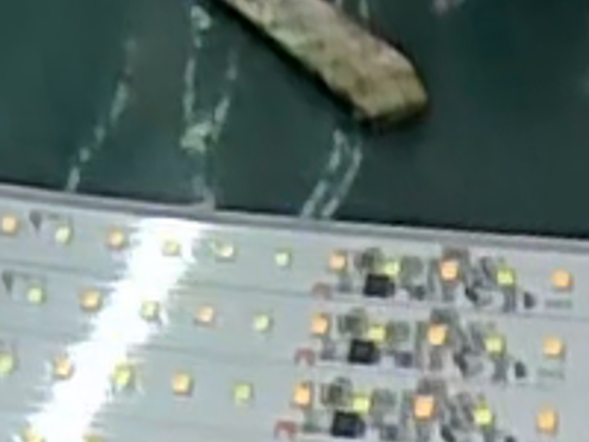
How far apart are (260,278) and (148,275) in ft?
0.066

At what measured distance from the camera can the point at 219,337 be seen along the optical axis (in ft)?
1.032

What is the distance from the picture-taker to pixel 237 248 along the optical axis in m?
0.331

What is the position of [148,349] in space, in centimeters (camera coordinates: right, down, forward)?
(-2.5, 2.2, 31.2)

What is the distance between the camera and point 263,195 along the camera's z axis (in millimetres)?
346

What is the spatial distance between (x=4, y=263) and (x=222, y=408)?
0.177 ft

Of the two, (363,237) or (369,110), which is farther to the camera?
(369,110)

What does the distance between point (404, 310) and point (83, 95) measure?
10.4 centimetres

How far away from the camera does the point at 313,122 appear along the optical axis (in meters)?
0.371

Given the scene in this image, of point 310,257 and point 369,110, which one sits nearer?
point 310,257

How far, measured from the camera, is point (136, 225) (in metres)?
0.339

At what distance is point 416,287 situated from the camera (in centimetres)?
32.3

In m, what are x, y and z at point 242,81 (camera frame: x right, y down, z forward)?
(-0.011, -0.029, 0.381)

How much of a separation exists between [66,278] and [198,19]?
0.094 metres

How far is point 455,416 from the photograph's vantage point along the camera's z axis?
296 millimetres

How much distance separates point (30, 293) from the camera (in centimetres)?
32.5

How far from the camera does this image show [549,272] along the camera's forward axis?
1.053 ft

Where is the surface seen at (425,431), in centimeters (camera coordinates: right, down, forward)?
(2.1, 3.4, 29.5)

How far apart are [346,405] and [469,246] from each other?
0.046 meters

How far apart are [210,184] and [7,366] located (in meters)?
0.058
